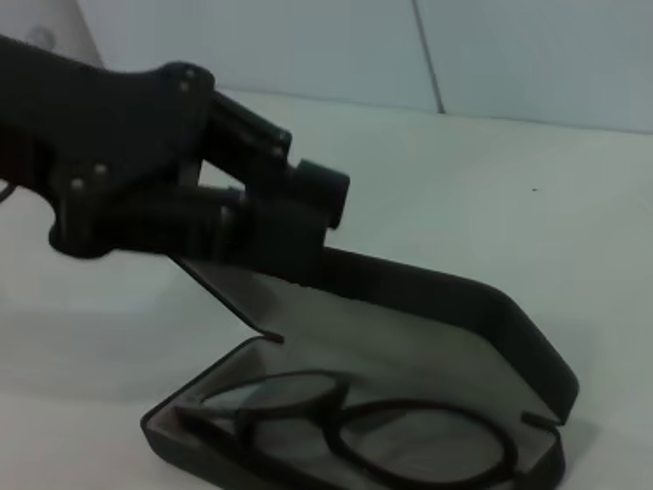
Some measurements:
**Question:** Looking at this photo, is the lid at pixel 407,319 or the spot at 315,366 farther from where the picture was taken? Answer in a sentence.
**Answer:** Out of the lid at pixel 407,319 and the spot at 315,366, the one further from the camera is the spot at 315,366.

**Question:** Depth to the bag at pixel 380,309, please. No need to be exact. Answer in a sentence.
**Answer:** I can't spot any bag.

